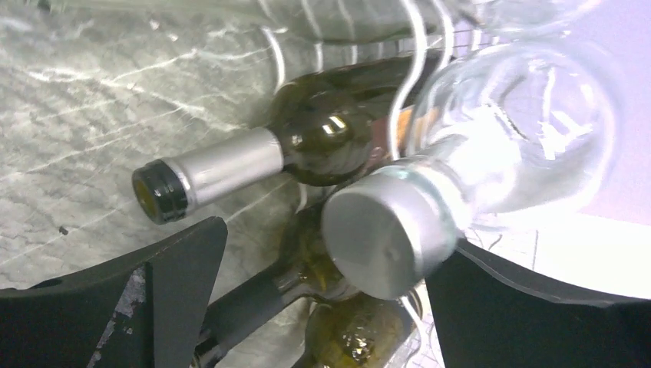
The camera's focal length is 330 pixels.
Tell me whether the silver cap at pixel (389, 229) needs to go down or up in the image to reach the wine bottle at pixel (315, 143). Up.
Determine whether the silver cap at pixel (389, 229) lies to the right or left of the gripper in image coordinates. Right.
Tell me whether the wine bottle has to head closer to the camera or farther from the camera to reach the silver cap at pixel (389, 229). Closer.
